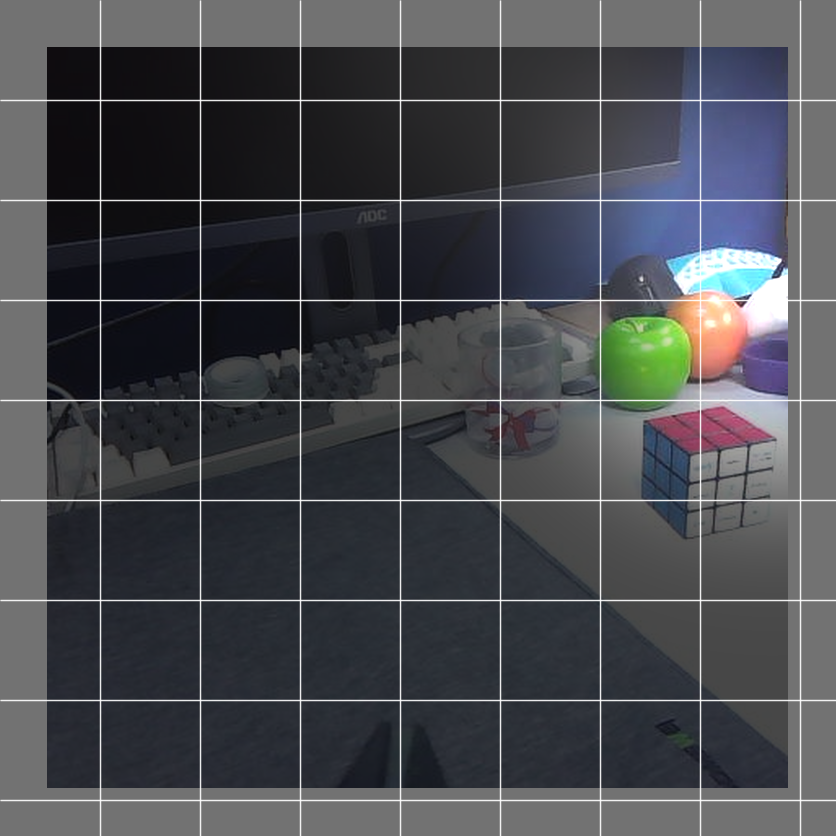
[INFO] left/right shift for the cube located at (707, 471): 143 millimeters right
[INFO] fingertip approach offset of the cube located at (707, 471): 305 millimeters
